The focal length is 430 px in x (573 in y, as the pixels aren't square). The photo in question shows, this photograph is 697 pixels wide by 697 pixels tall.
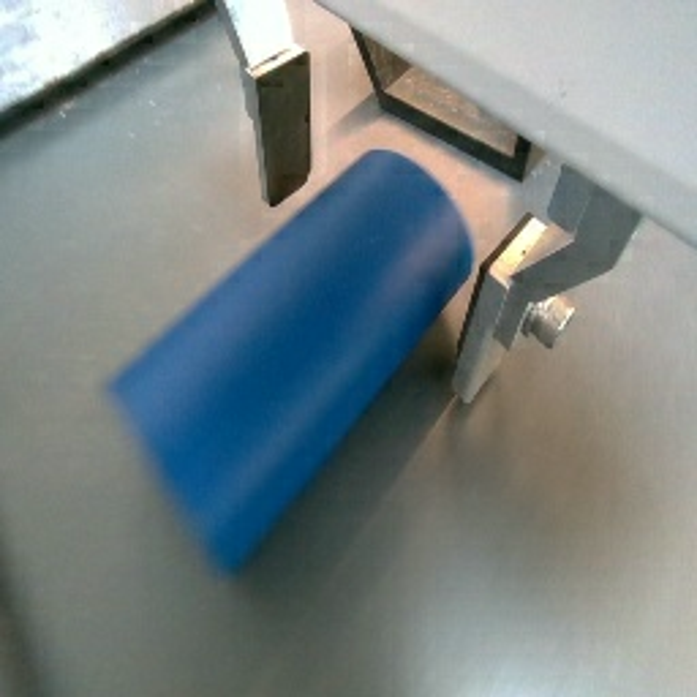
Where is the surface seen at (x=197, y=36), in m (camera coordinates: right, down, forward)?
(-0.093, -0.153, 0.274)

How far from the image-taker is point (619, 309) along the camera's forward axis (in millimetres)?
148

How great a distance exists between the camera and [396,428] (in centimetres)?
13.1

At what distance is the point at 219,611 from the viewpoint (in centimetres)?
10.8

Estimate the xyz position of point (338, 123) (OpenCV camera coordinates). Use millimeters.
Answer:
(-1, -86, 214)

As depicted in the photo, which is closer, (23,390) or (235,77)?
(23,390)

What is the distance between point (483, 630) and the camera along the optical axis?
103 mm

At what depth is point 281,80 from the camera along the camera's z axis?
0.137 metres

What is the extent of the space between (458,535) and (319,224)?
7.5cm

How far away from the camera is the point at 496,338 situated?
11.7cm

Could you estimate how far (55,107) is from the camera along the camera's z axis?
239 millimetres

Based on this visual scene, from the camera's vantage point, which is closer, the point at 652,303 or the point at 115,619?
the point at 115,619

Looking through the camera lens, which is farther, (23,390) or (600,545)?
(23,390)

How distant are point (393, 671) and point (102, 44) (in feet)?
0.932

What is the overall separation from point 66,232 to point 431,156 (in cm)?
16.5

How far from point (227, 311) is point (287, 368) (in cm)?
1.9

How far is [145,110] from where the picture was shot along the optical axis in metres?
0.232

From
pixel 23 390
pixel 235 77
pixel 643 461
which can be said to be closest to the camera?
pixel 643 461

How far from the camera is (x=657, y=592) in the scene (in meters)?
0.105

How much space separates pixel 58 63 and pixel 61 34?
13 millimetres

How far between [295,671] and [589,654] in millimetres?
70

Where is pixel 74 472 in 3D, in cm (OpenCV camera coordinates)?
(-8.1, 2.8, 12.9)

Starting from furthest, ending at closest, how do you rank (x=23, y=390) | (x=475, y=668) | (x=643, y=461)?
(x=23, y=390), (x=643, y=461), (x=475, y=668)
